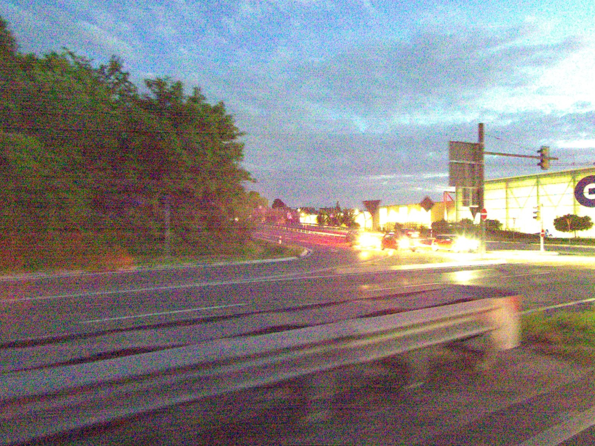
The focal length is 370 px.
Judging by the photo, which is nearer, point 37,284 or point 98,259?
point 37,284

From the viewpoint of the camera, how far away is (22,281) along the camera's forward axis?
40.6ft

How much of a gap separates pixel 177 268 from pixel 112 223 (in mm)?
5497

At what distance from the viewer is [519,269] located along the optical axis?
555 inches

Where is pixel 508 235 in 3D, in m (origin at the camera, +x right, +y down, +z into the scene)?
(29.79, 1.68, 50.12)

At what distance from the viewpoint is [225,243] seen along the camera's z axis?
1019 inches

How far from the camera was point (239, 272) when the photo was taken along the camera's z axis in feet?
47.5

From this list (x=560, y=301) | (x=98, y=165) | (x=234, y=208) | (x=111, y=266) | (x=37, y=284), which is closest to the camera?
(x=560, y=301)

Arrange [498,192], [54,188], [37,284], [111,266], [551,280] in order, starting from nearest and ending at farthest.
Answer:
1. [551,280]
2. [37,284]
3. [54,188]
4. [111,266]
5. [498,192]

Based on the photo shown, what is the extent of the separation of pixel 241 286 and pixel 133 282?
3.77 m

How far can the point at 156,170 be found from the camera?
23.1 metres

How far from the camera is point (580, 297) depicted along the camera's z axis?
7.61 metres

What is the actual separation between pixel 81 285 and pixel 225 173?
561 inches

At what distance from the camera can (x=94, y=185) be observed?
18475 millimetres

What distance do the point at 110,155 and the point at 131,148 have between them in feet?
7.23

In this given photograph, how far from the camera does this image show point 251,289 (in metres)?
9.79

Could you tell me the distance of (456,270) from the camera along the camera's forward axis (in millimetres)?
13895

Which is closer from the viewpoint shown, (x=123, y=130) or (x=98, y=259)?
(x=98, y=259)

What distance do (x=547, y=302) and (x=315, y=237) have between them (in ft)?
161

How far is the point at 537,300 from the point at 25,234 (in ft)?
68.7

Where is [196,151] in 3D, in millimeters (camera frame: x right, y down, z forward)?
(-6439, -4401, 23829)

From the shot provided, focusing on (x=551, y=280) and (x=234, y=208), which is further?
(x=234, y=208)

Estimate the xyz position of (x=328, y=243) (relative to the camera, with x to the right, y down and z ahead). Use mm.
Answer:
(3832, 2388, 44680)
